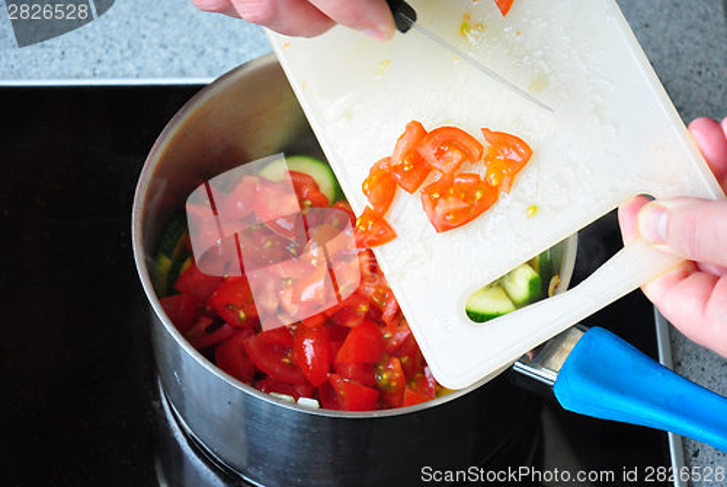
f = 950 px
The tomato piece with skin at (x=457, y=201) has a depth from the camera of 38.6cm.
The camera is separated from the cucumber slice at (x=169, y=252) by 44.5cm.
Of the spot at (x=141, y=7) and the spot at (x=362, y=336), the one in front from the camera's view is the spot at (x=362, y=336).
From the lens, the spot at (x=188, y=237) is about 45.3cm away.
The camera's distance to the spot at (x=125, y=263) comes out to 47.3cm.
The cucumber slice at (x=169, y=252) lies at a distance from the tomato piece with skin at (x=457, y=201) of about 14.4cm.
